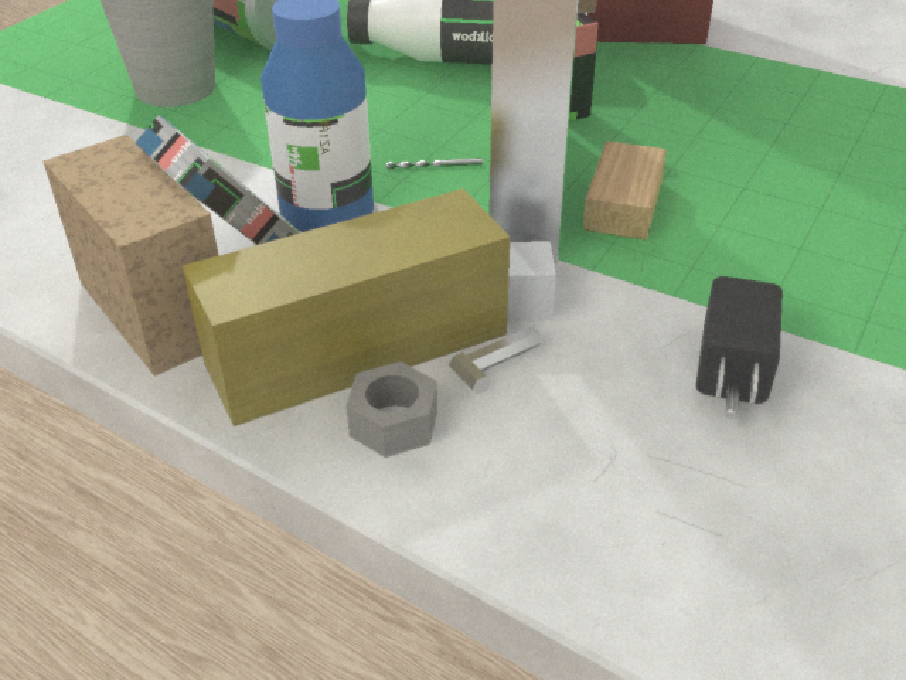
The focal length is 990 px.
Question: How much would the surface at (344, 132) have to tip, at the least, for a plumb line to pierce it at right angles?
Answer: 90 deg

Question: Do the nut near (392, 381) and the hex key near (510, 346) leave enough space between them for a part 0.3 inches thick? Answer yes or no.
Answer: Yes

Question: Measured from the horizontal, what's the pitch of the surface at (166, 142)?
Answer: 35 deg

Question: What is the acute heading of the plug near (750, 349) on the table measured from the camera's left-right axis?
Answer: 74 deg

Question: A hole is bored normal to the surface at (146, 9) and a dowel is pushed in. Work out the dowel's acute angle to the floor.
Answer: 7 deg

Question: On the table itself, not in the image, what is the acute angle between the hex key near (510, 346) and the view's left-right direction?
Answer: 33 deg

